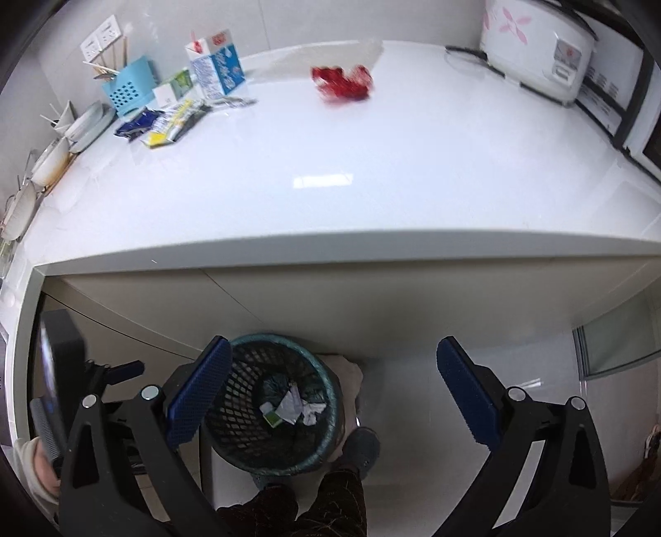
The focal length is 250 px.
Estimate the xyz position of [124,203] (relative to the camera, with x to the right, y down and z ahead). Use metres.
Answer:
(-0.235, -0.074, 0.201)

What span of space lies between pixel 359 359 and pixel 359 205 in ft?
2.63

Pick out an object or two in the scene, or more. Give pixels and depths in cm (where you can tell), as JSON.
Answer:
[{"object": "shoe", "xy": [364, 449], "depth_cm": 71.6}, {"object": "rice cooker", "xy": [537, 46]}, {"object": "red wrapper", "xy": [342, 83], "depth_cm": 22.6}, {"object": "blue utensil holder", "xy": [129, 89]}, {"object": "white countertop", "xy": [330, 174], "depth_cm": 17.7}, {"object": "milk carton", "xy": [217, 65], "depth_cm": 24.6}]

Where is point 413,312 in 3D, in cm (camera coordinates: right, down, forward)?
(10.9, 6.1, 34.8)

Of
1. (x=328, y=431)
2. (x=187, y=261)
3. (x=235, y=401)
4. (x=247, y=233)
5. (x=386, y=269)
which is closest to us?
(x=247, y=233)

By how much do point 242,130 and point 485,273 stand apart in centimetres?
29.5

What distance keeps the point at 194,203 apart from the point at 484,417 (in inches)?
8.93

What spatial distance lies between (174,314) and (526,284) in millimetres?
571

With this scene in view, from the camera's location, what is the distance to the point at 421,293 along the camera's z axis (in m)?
0.28

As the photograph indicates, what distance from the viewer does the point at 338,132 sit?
0.20m

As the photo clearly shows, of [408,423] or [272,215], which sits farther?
[408,423]

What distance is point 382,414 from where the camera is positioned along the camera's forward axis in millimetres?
801

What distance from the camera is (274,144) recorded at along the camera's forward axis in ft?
0.67

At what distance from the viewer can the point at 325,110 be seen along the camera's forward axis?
22.4 cm

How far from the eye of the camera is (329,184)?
0.17 m

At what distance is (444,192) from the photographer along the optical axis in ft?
0.53

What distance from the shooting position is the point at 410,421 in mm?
779

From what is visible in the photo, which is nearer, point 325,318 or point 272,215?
point 272,215
